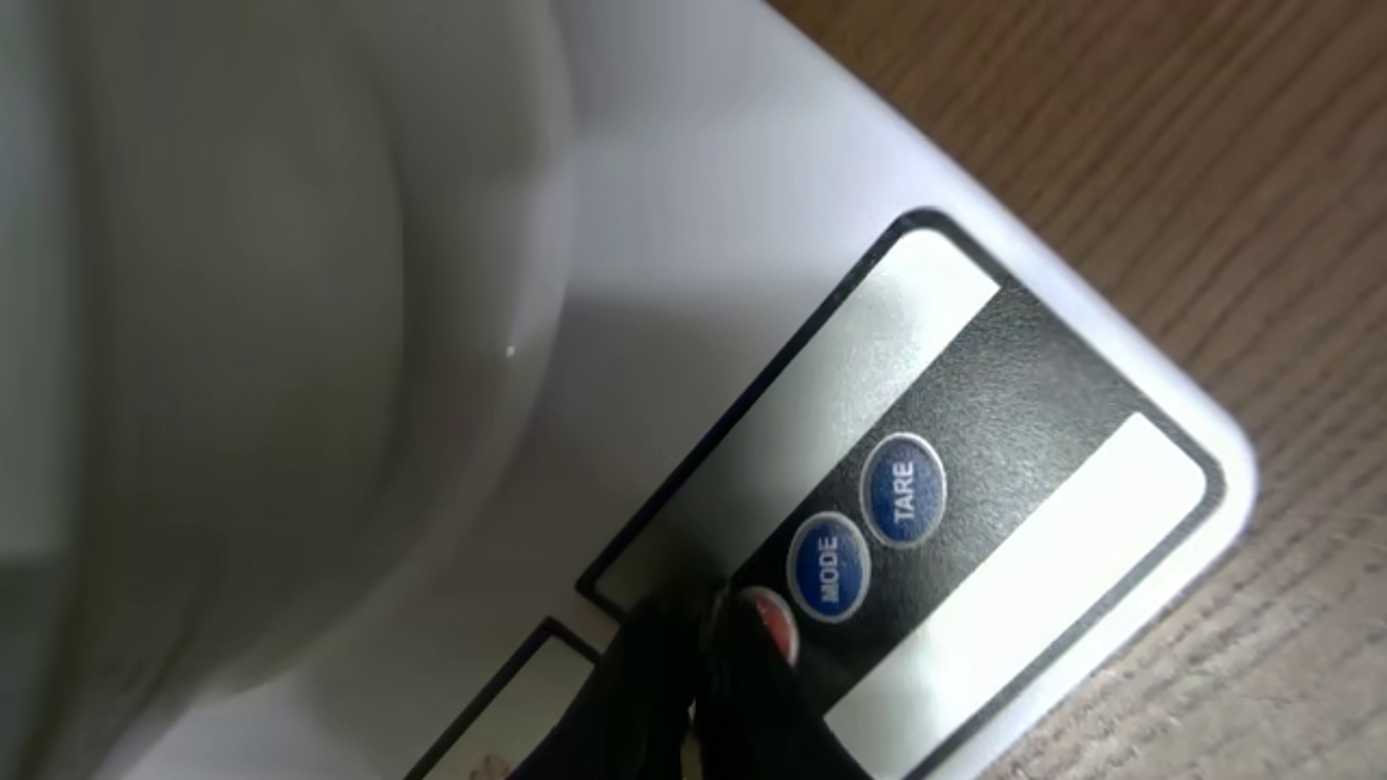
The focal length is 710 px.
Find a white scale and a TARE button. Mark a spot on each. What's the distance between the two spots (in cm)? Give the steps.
White scale: pixel (759, 176), depth: about 8.6 cm
TARE button: pixel (902, 475), depth: about 9.1 cm
Difference across the image: about 4.2 cm
Depth difference = 9.1 - 8.6 = 0.5 cm
Total distance = sqrt(difference across the image^2 + depth difference^2) = sqrt(4.2^2 + 0.5^2) = 4.2 cm
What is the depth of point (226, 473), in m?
0.087
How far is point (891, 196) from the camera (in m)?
0.085
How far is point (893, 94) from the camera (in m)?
0.103
